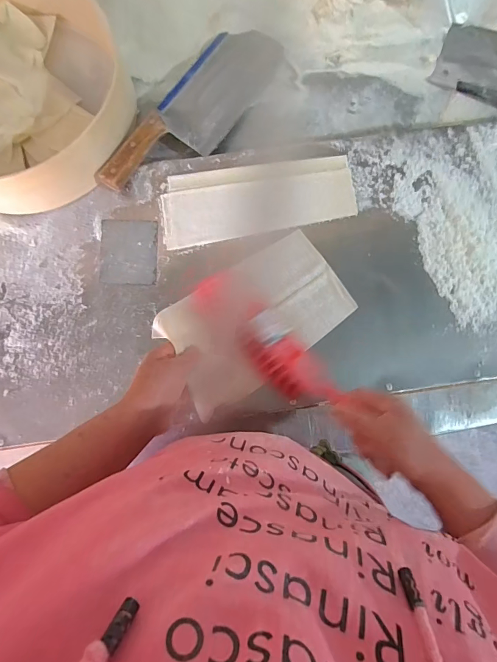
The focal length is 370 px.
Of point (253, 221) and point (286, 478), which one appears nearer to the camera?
point (286, 478)

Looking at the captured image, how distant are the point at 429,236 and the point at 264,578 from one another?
0.46 metres

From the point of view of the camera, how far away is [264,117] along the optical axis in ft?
1.71

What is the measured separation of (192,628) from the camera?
0.505 ft

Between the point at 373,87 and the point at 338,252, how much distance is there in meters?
0.26

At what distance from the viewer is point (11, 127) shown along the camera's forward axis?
0.47m

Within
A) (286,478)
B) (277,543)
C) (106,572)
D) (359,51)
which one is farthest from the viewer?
(359,51)

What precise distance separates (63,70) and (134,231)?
245 millimetres

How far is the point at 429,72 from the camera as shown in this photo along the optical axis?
0.54 m

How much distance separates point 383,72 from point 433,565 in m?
0.61

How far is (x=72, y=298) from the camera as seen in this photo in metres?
0.48

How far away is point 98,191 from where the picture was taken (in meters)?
0.49

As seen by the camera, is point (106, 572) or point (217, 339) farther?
point (217, 339)

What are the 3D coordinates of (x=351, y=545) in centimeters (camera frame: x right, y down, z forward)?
(5.9, 12.4, 21.3)

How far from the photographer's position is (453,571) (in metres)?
0.23

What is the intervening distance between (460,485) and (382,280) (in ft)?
0.85

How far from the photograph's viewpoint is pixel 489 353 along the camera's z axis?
486 mm

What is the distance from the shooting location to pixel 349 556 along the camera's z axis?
20.4 cm

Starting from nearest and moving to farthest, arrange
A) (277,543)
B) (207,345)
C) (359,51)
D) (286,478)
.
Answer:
1. (277,543)
2. (286,478)
3. (207,345)
4. (359,51)

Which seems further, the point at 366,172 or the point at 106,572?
the point at 366,172

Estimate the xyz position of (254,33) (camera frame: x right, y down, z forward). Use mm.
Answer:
(9, -434, 540)

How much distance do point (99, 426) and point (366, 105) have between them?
55.0 cm

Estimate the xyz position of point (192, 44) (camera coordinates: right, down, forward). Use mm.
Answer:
(-81, -410, 528)
